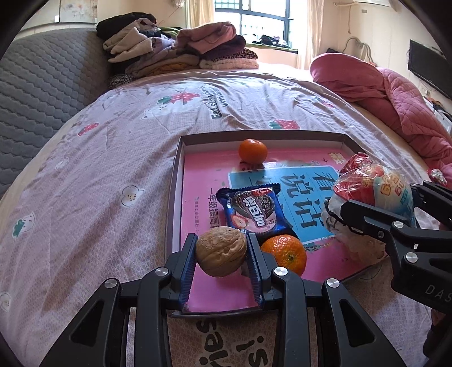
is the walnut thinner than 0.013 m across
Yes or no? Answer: No.
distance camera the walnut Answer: 0.096 m.
